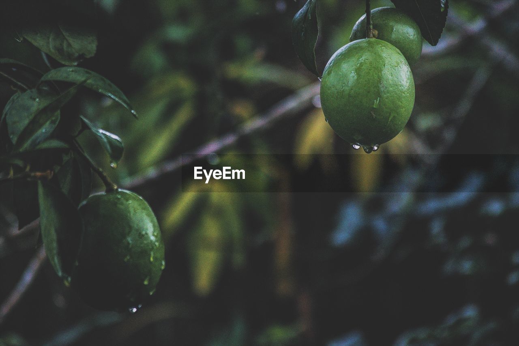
Report the point-to-point distance between the green leaf at <59, 229> and the lime behind leaves at <118, 252>. [cm]
Answer:
The straight-line distance between the green leaf at <59, 229> and the lime behind leaves at <118, 252> is 4.1 cm.
What's the distance to the lime behind leaves at <118, 252> from the camera position? [cm]
Answer:
The depth of the lime behind leaves at <118, 252> is 36.1 cm.
Distance of the green leaf at <59, 229> from camera < 60 cm? (yes/no)
Answer:
yes
The fruit stem at <95, 168> — depth? [cm]
Answer:
The fruit stem at <95, 168> is at a depth of 36.4 cm.
Is the surface at <437, 5> less than 80 cm out from the lens? (yes/no)
Answer:
yes
Distance between the fruit stem at <95, 168> and the surface at <110, 269> please
[cm]
Answer:
Between the fruit stem at <95, 168> and the surface at <110, 269>, the distance is 5.5 cm.
